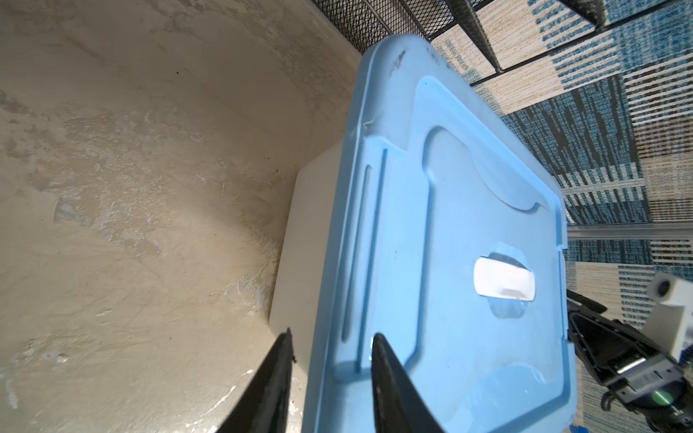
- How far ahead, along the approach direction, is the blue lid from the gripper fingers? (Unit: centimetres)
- 7.5 centimeters.
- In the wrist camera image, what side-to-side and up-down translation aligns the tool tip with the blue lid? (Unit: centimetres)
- Right 7.2 centimeters / up 2.6 centimeters.
